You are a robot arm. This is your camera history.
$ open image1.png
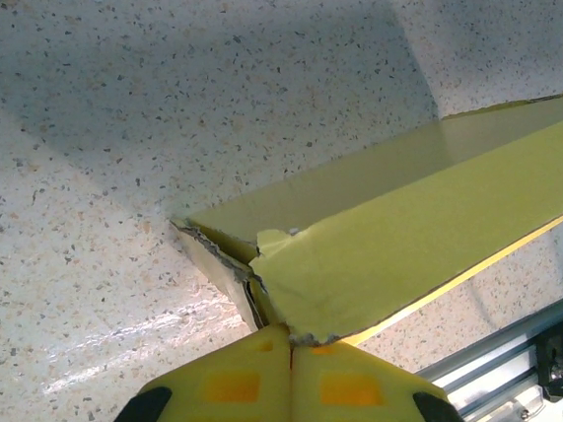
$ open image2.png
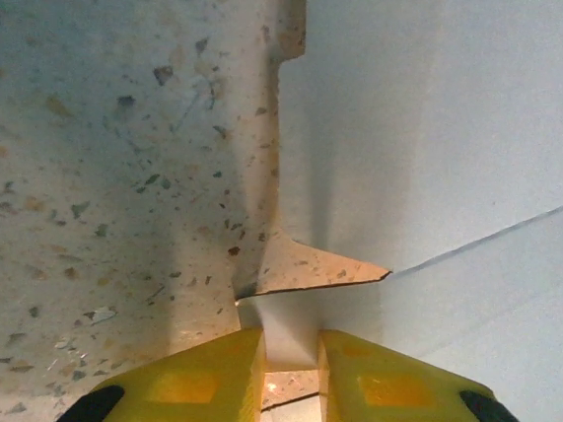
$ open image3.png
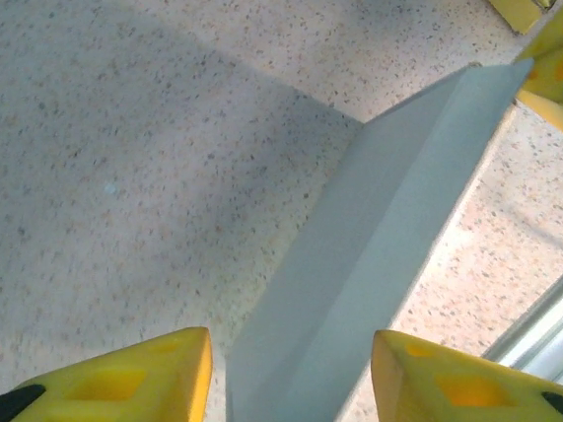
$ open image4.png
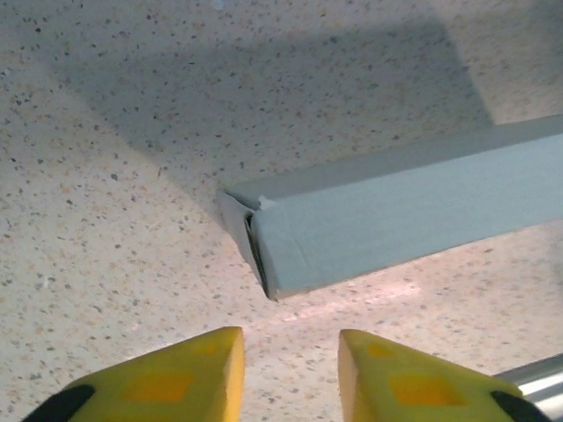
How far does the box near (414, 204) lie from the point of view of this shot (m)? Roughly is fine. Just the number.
0.11
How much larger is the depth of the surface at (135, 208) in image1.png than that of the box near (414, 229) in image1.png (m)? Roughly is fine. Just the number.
0.10
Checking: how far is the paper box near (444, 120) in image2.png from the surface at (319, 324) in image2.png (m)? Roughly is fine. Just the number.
0.06
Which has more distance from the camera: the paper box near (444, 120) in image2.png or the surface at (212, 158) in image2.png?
paper box near (444, 120) in image2.png
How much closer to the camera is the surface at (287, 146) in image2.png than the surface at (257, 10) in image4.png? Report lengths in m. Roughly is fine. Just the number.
0.15
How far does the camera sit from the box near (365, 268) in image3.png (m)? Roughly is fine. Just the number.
0.15
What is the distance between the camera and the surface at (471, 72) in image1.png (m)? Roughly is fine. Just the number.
0.29
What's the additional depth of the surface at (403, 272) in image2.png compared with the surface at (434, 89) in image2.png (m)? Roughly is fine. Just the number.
0.03
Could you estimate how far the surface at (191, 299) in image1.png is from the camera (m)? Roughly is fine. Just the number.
0.22
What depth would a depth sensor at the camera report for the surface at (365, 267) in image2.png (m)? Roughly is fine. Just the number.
0.10
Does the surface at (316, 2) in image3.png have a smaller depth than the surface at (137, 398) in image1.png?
no
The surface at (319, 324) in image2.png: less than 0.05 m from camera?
no
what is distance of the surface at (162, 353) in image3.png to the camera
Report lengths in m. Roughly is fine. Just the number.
0.08
